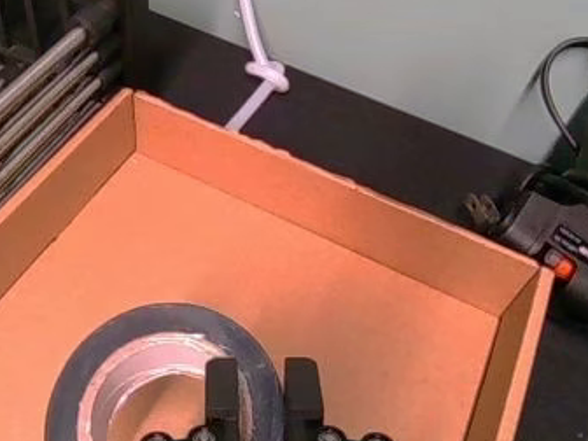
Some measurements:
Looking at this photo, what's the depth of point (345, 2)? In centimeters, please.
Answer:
Around 36.1 cm.
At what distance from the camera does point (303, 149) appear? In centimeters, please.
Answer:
35.8 cm or so.
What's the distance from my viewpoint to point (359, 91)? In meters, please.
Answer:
Point (359, 91) sits about 0.397 m away.
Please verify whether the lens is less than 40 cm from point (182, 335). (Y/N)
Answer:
Y.
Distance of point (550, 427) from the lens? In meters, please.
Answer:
0.281 m from the camera.
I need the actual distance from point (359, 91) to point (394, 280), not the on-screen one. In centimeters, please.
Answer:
Just about 13.1 cm.
